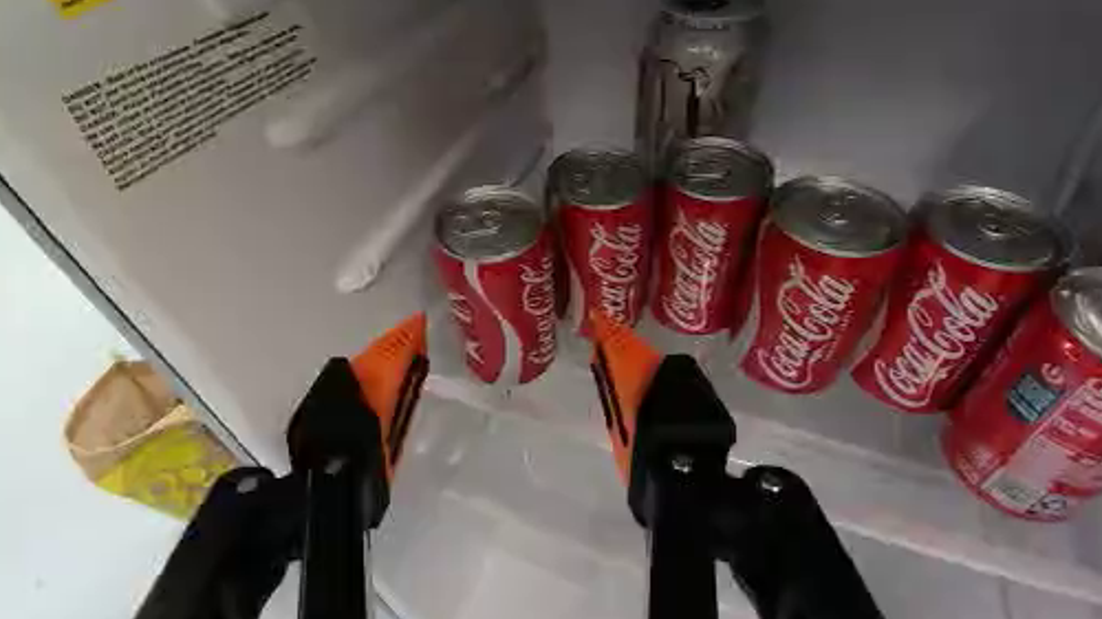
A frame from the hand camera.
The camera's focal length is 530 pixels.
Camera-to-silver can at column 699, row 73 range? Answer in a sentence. The depth is 28.6 cm.
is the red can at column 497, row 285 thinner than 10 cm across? Yes.
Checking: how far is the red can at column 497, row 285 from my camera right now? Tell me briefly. Maybe 24.2 cm.
